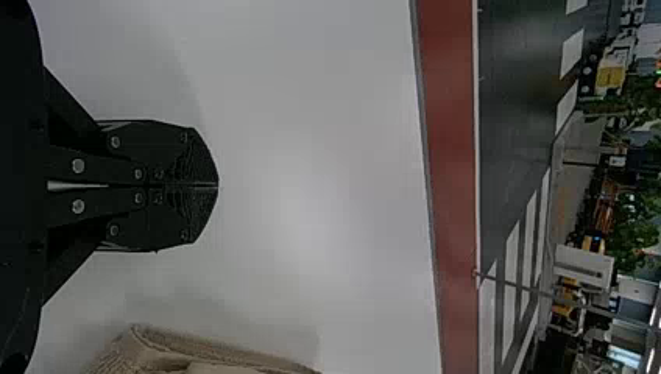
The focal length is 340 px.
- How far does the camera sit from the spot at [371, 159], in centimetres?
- approx. 35.4 centimetres
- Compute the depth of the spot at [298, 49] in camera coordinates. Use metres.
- approx. 0.260 metres
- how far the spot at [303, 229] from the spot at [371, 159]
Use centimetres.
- approx. 11.2 centimetres
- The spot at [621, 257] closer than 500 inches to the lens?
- yep
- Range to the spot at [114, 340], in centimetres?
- approx. 19.1 centimetres
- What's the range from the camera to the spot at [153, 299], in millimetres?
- approx. 204 millimetres
